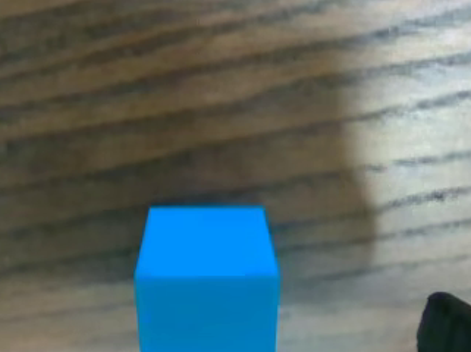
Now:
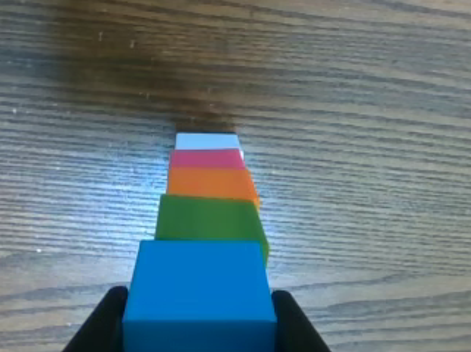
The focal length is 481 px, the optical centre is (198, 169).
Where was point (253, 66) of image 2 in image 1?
out of view
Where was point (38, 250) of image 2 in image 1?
out of view
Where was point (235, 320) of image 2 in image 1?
moved
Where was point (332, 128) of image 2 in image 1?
out of view
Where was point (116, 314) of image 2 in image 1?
on the gripper
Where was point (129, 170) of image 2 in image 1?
out of view
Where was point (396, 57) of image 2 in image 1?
out of view
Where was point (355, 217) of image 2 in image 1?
out of view
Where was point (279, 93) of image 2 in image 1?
out of view
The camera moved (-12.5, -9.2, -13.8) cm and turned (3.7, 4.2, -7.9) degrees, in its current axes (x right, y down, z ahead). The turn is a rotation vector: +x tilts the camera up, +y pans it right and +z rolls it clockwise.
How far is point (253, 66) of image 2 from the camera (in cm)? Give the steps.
In image 1: out of view, so can't triangulate
Depth ~ 19.7 cm
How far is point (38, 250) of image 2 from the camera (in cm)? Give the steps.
In image 1: out of view, so can't triangulate
Depth ~ 22.0 cm
